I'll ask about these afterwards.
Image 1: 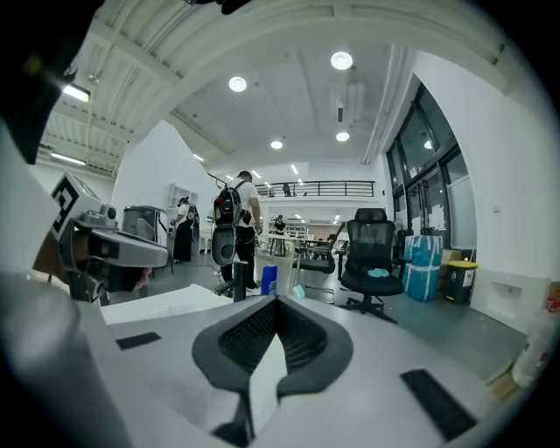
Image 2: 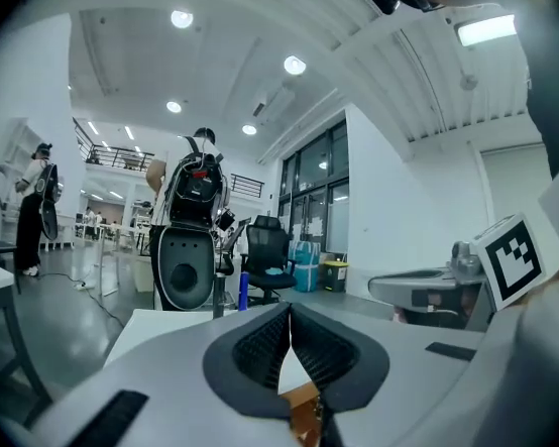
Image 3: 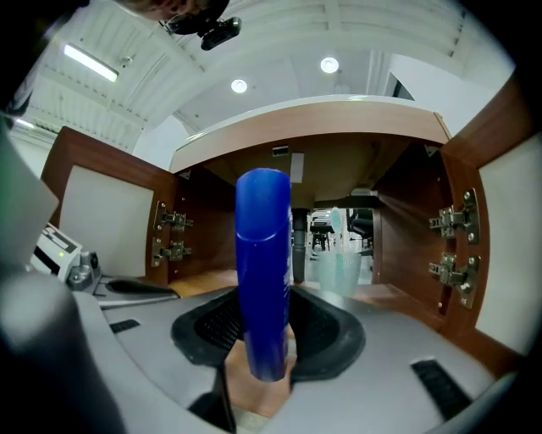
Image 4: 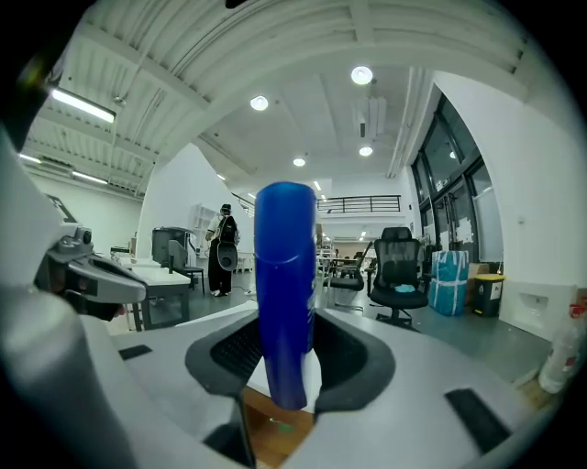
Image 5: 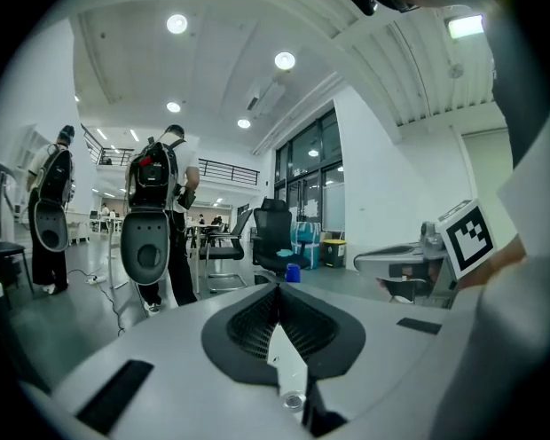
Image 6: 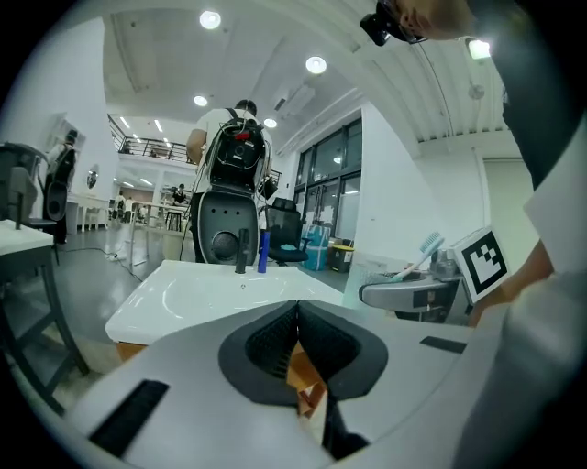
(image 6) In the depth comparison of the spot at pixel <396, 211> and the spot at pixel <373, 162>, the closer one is the spot at pixel <396, 211>.
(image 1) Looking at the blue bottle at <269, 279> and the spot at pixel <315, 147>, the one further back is the spot at pixel <315, 147>.
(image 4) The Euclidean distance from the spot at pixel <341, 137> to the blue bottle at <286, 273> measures 6.12 m.
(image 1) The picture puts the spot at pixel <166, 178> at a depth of 2.54 m.
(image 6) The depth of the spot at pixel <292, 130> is 5.17 m.
